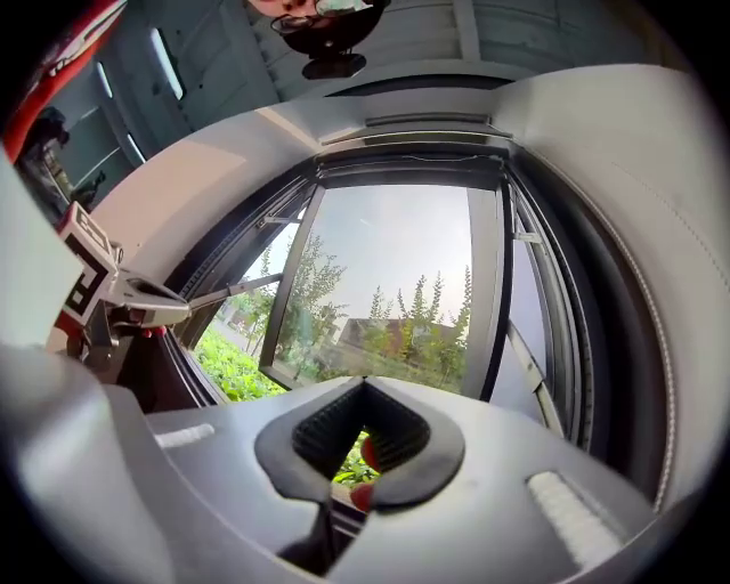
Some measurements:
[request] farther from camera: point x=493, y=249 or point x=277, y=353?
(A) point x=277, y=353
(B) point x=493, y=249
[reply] (A) point x=277, y=353
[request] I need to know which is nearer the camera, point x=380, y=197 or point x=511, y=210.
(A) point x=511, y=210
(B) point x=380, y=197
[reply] (A) point x=511, y=210
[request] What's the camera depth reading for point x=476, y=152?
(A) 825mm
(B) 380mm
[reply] (B) 380mm
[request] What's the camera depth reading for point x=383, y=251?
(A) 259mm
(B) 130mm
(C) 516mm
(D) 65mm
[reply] (C) 516mm
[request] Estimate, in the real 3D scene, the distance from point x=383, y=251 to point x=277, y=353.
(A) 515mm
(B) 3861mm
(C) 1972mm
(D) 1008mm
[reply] (A) 515mm
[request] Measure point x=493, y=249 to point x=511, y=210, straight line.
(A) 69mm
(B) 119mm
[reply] (B) 119mm
